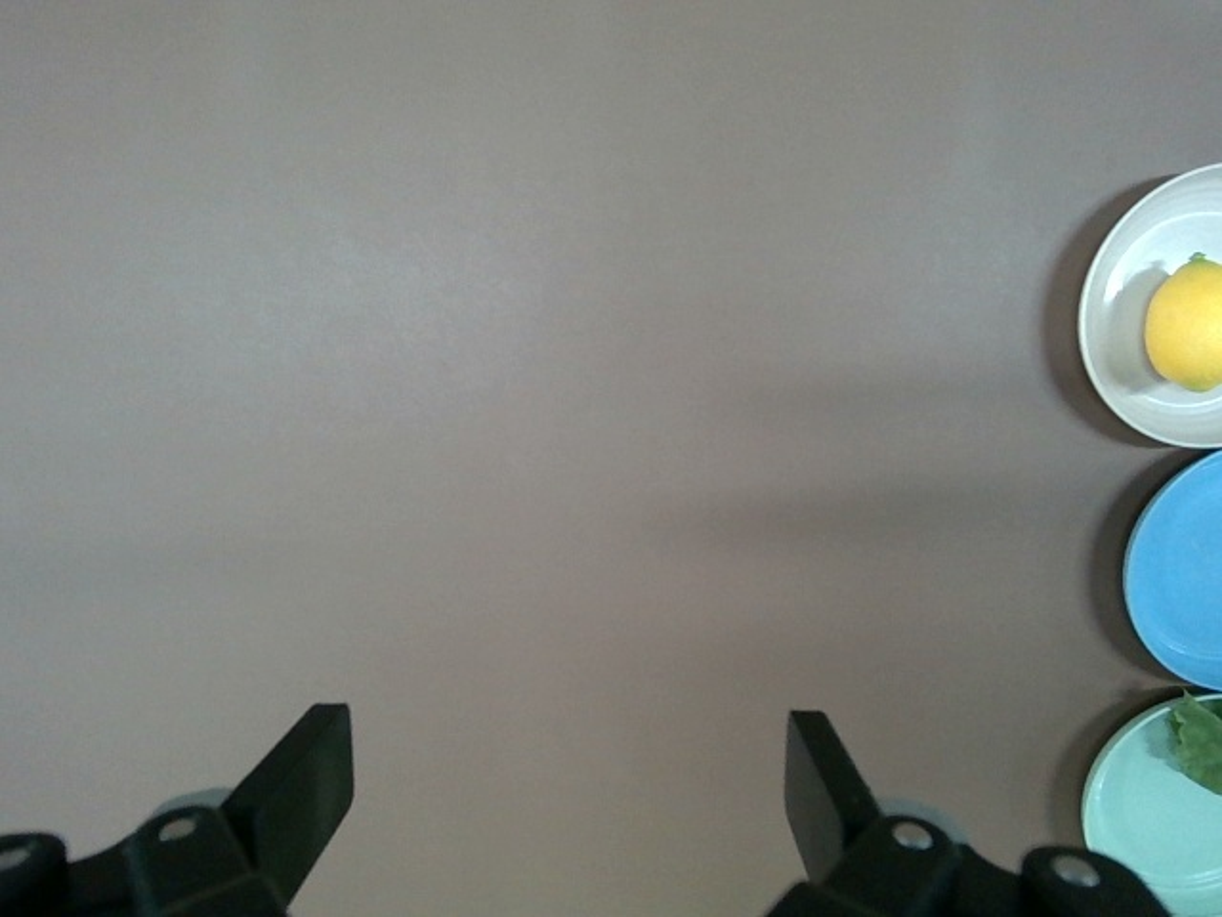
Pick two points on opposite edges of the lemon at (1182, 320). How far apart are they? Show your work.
True size: about 8.4 cm
Edges: (1182, 266), (1182, 386)
Size in the image = 386 - 266 = 120 px
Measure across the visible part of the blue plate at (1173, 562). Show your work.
True size: about 15.4 cm
Edges: (1173, 478), (1173, 671)
Size in the image = 671 - 478 = 193 px
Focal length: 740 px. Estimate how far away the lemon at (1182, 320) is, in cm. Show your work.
Depth = focal length * true size / size in the image = 740 * 8.4 / 120 = 51.8 cm
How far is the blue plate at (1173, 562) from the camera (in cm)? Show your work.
Depth = focal length * true size / size in the image = 740 * 15.4 / 193 = 59.0 cm
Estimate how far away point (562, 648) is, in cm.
58.5
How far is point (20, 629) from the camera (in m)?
0.584
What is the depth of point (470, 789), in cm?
60.6
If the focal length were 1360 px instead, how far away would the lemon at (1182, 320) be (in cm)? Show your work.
Depth = focal length * true size / size in the image = 1360 * 8.4 / 120 = 95.2 cm
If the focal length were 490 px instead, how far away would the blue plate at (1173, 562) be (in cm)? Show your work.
Depth = focal length * true size / size in the image = 490 * 15.4 / 193 = 39.1 cm
